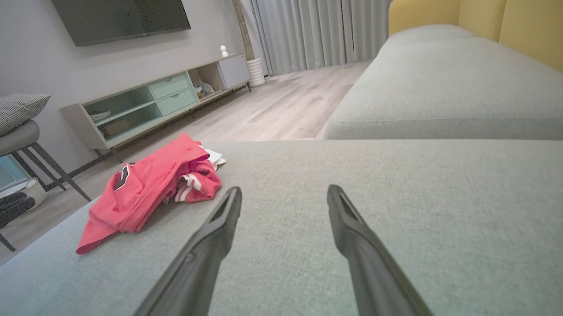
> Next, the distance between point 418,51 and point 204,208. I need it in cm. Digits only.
111.1
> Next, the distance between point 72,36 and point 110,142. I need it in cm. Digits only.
85.3
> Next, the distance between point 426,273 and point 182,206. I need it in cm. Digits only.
27.6
